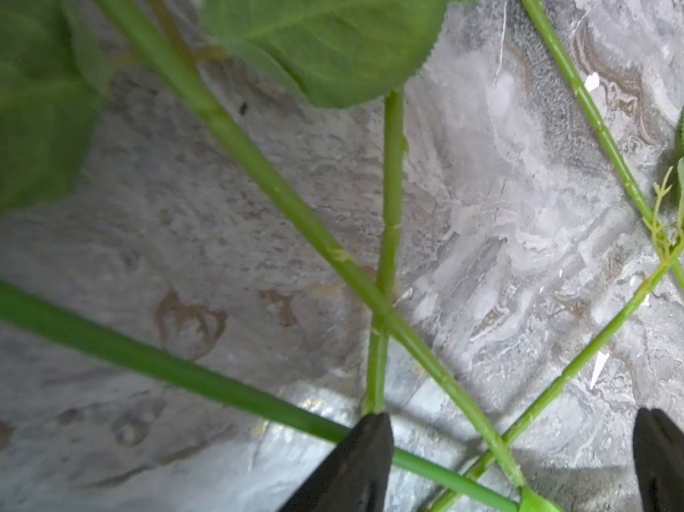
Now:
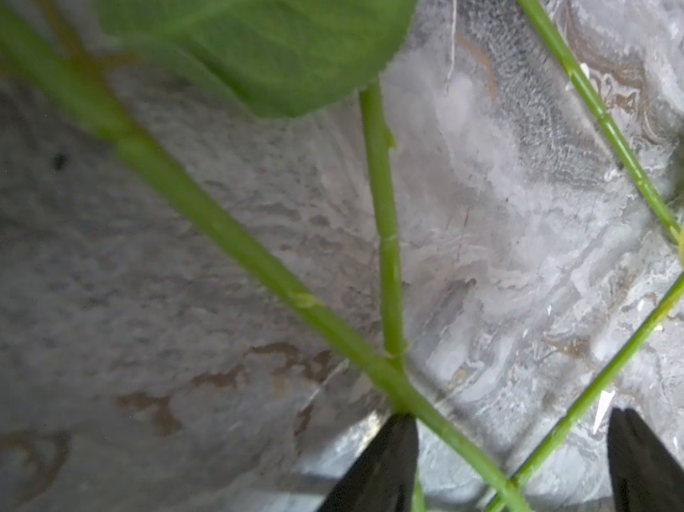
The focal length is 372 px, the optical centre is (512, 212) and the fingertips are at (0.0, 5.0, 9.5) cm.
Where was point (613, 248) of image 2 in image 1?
[612, 228]
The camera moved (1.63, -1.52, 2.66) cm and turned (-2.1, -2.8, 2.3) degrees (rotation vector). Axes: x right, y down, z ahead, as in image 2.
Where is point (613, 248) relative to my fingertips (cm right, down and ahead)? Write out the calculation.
In image 1: (612, 228)
Lens distortion: small
With the camera's turn undone = (612, 228) rotated by (2.1, 2.8, -2.3) degrees = (632, 210)
Parallax in y = 210 - 248 = -38 px
Pixels from centre = 210 - 212 = -2 px
Depth = (focal length * move down - pixels from centre * move ahead) / parallax = (372 * (-1.52) - (-2) * 2.66) / (-38) = (-565.44 - (-5.32)) / (-38) = -560.12 / (-38) = 14.7 cm
Right of the camera = (x - centre x) * depth / focal length = (613 - 512) * 14.7 / 372 = 4.0 cm
Down from the camera = (y - centre y) * depth / focal length = (248 - 212) * 14.7 / 372 = 1.4 cm
Offset = (right, down, depth) - fingertips = (4.0, 1.4, 14.7) - (0.0, 5.0, 9.5) = (4.0, -3.6, 5.2) cm
Would closing now pinch that exact spot? no
